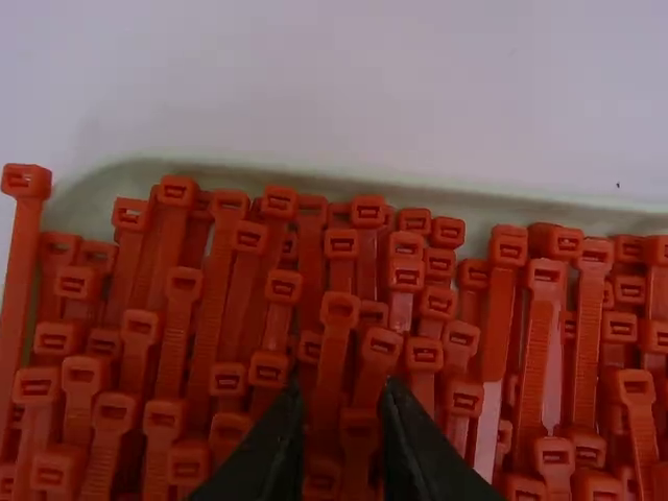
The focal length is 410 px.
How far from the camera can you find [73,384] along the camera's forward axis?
94 mm

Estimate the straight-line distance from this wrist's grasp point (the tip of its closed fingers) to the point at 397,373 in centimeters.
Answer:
1.5

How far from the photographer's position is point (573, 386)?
10.6 cm

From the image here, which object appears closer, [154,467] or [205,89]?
[154,467]

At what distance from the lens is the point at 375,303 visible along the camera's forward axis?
106 mm

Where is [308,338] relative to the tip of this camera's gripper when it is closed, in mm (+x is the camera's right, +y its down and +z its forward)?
(-9, -13, 8)

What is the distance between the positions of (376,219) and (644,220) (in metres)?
0.076

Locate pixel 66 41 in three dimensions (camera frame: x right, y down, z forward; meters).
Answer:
(-0.089, -0.068, 0.129)

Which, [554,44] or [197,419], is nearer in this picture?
[197,419]

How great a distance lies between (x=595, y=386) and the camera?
106 millimetres

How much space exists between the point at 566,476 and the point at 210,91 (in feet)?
0.478

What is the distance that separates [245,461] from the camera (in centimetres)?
6.6

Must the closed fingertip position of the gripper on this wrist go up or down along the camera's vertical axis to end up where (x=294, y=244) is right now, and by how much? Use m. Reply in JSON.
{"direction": "up", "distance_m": 0.037}

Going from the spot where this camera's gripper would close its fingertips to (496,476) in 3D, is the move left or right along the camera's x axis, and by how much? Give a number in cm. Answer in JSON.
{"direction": "right", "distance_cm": 2.1}

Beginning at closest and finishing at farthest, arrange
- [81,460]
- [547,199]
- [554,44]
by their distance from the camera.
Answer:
[81,460] < [547,199] < [554,44]

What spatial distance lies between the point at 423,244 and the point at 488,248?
0.018 m

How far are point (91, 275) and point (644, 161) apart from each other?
167 millimetres

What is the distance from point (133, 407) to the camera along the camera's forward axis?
9.6 cm

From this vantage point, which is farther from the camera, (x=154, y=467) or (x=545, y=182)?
(x=545, y=182)

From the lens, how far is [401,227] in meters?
0.113

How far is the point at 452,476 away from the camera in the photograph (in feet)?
0.205

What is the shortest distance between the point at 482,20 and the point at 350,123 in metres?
0.060

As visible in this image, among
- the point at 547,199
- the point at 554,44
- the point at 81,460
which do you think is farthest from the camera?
the point at 554,44

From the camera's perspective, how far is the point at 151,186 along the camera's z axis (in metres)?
0.113

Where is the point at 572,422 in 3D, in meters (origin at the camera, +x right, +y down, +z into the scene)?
(0.060, 0.044, 0.105)

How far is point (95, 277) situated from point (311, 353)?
58mm

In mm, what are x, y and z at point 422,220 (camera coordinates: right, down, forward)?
(22, -9, 114)
